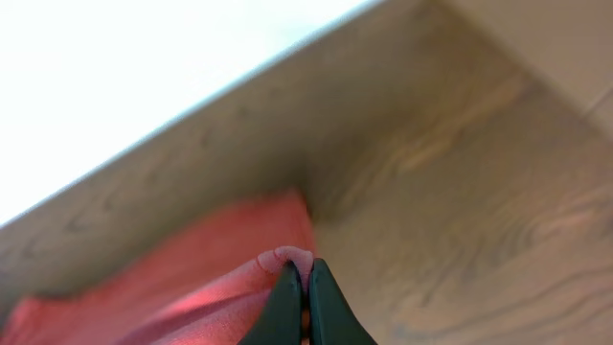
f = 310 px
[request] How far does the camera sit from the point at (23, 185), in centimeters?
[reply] The estimated depth of the point at (23, 185) from the camera is 61.6 centimeters.
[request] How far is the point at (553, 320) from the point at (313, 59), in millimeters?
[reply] The actual distance between the point at (553, 320) and the point at (313, 59) is close to 561 millimeters.
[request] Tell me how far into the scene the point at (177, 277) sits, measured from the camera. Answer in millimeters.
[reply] Relative to the camera, the point at (177, 277) sits at a depth of 502 millimeters.
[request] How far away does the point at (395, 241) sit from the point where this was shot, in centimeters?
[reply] The point at (395, 241) has a depth from the camera of 46.4 centimeters.
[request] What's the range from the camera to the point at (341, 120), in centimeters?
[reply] The point at (341, 120) is at a depth of 56.4 centimeters.
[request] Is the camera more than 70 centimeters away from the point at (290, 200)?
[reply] nope
